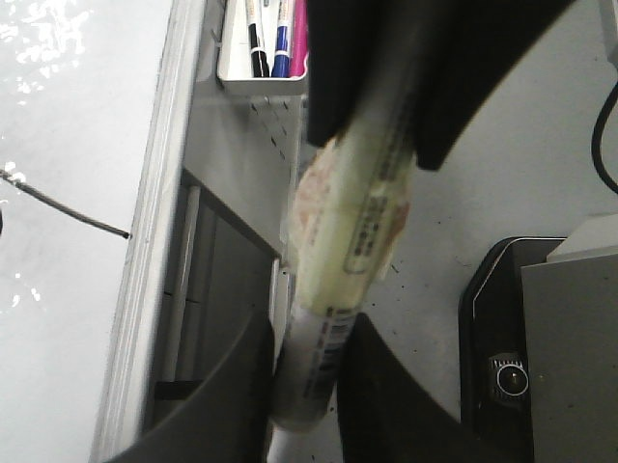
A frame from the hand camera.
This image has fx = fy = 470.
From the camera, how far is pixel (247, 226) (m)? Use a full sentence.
The range from the camera to pixel (247, 226) is 0.496 m.
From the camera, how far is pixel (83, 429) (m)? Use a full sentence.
The range from the camera to pixel (83, 429) is 0.214 m.
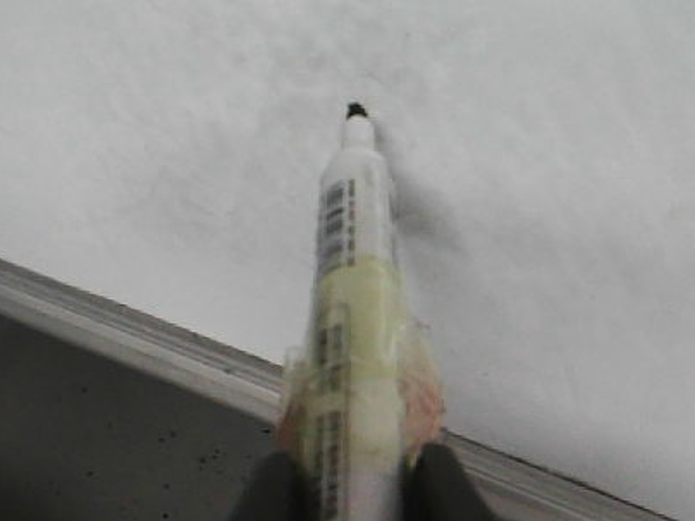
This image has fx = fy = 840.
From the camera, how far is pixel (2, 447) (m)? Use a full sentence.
The range from the camera to pixel (2, 447) is 1.158 m.
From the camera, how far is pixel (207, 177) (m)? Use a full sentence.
The range from the camera to pixel (207, 177) is 0.226 m.
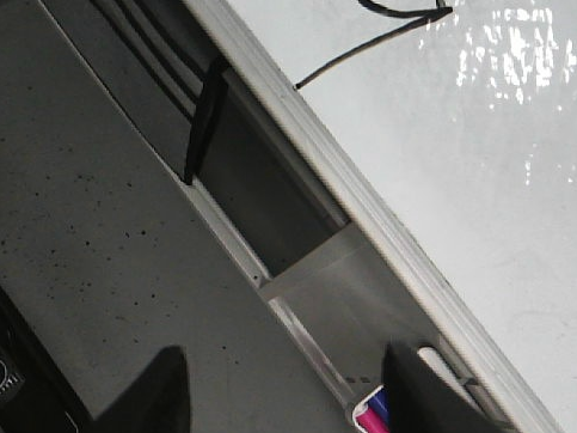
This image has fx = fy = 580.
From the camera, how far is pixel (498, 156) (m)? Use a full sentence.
The range from the camera to pixel (498, 156) is 0.282 m.
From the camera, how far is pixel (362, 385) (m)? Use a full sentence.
The range from the camera to pixel (362, 385) is 0.636 m.
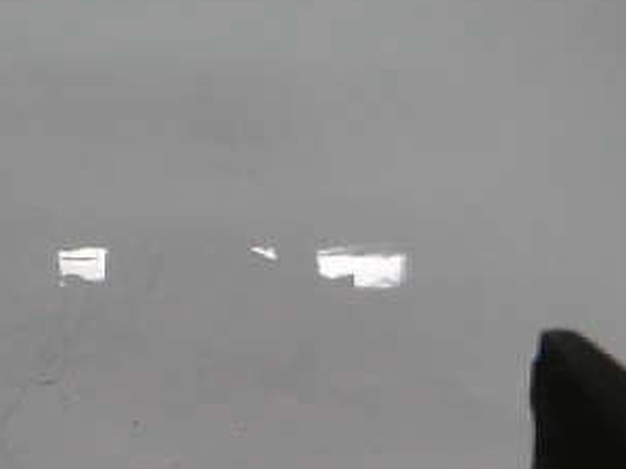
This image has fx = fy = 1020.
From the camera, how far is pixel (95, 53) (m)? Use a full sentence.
The range from the camera to pixel (95, 53) is 0.312 m.
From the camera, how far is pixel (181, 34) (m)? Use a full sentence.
The range from the camera to pixel (181, 34) is 0.315 m.
